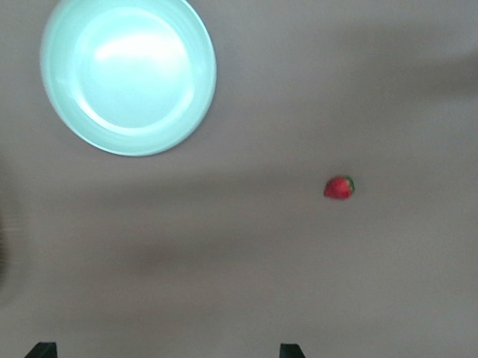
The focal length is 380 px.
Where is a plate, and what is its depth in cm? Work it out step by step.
Location: (129, 60)
Edges: (67, 125), (188, 4)
Size in the image = √((188 − 67)² + (125 − 4)²) = 171 px
True size ≈ 19.8 cm
Depth = focal length × true size ÷ size in the image = 380 × 19.8 ÷ 171 = 44.0 cm
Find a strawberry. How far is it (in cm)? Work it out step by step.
Location: (340, 188)
Edges: (325, 188), (354, 188)
Size in the image = 354 − 325 = 29 px
True size ≈ 3.6 cm
Depth = focal length × true size ÷ size in the image = 380 × 3.6 ÷ 29 = 47.2 cm
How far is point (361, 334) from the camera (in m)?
0.58
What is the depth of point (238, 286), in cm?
54.5
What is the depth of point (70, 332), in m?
0.55
